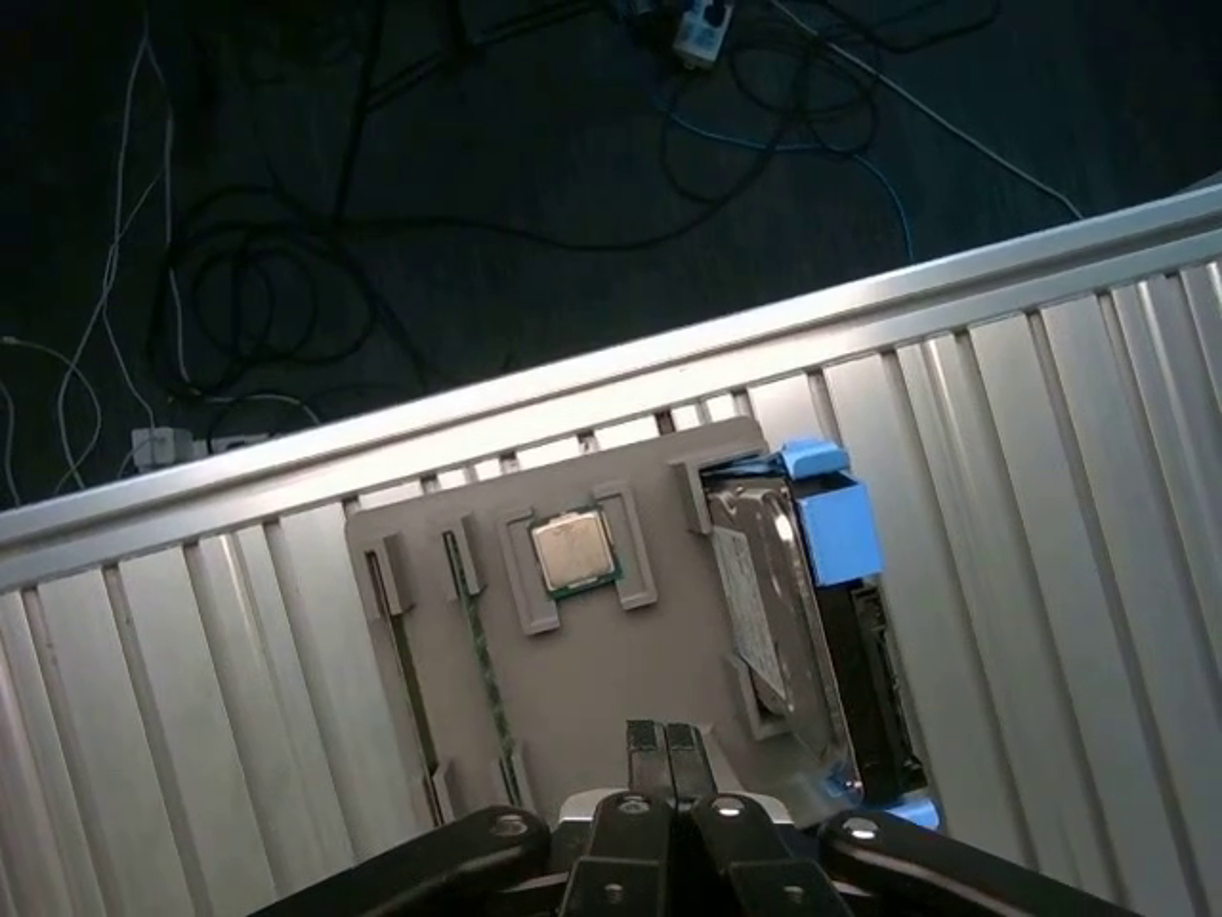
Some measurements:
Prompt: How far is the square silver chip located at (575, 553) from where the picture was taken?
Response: It's 13.9 in away.

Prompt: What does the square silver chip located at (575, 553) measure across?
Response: Approximately 1.4 in.

